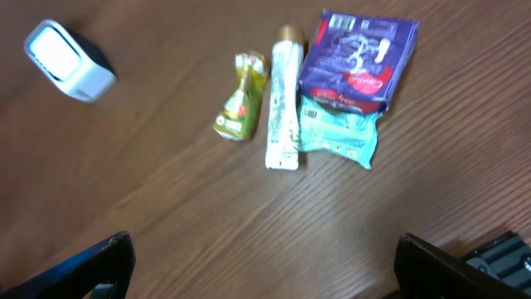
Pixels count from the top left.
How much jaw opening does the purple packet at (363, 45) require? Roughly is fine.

12 cm.

